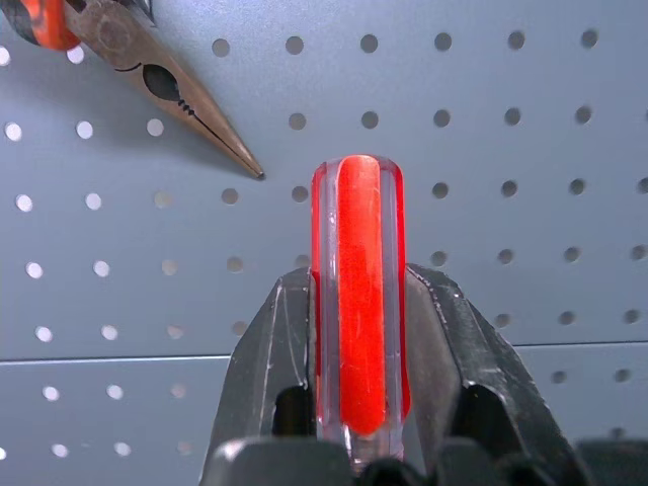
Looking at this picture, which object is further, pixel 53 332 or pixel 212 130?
pixel 53 332

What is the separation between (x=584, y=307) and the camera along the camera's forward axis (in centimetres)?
17.2

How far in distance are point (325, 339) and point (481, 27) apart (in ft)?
0.453

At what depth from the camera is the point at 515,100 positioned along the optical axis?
0.158m

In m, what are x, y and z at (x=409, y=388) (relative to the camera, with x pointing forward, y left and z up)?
(0.087, -0.019, -0.032)

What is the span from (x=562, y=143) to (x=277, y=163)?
0.116 meters

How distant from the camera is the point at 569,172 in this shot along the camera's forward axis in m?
0.162

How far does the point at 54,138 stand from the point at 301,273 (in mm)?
134

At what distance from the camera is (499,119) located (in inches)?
6.28

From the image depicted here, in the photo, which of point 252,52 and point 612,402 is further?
point 612,402

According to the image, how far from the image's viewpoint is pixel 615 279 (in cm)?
17.0

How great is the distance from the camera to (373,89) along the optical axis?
159mm

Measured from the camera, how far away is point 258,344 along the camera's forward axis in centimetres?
7.0

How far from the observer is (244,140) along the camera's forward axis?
16.2 cm

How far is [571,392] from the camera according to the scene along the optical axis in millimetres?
178

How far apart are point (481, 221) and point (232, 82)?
0.382 feet

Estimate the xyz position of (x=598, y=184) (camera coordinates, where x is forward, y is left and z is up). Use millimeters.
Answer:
(163, -114, 25)

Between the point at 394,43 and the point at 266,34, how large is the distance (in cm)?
5.0

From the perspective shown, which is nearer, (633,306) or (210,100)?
(210,100)

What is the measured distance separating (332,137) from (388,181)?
7.3 cm

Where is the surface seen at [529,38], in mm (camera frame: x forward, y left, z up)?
(155, -81, 81)
